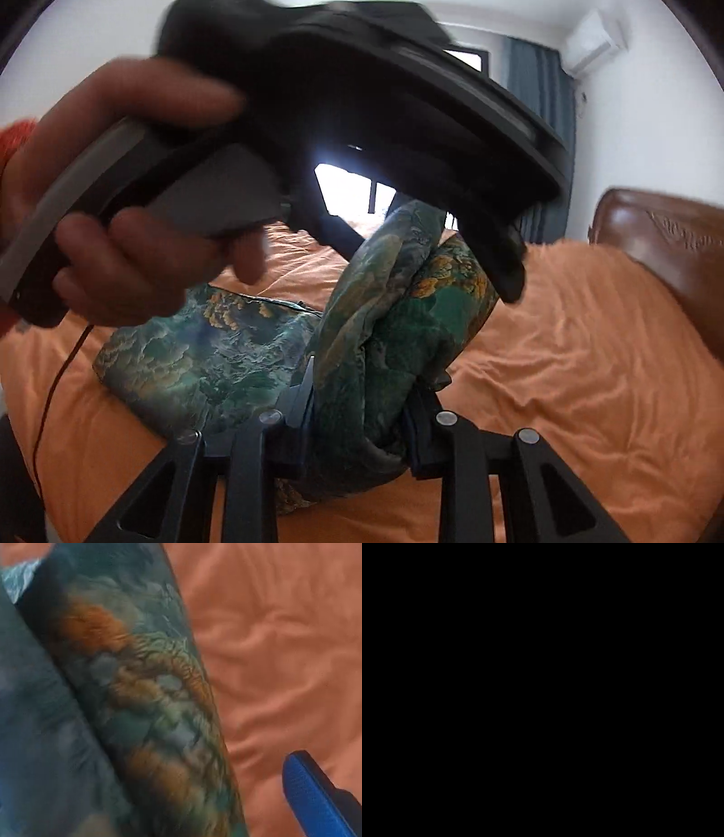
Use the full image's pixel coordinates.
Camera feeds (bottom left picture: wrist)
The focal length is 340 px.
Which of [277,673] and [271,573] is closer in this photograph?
[277,673]

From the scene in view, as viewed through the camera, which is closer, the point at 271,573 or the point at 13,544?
the point at 13,544

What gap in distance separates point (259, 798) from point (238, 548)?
0.402 m

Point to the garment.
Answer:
(126, 679)

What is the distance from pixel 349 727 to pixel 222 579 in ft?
0.919

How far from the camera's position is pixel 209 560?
0.492 meters

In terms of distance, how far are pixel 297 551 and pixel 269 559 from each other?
0.272 feet

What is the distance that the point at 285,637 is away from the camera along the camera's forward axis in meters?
0.474

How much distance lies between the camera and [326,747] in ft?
1.323

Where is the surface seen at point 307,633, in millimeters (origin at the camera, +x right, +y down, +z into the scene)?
(194, -82, 494)

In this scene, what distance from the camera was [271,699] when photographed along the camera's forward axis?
0.406m

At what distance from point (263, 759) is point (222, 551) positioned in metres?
0.335

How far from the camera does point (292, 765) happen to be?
0.108 m

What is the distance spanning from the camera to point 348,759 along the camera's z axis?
0.406 meters

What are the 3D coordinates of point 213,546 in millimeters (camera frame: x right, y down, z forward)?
(56, -227, 515)

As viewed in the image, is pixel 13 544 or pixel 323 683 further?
pixel 323 683

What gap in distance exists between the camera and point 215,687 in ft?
1.269

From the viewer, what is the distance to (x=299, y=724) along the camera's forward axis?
1.322 ft
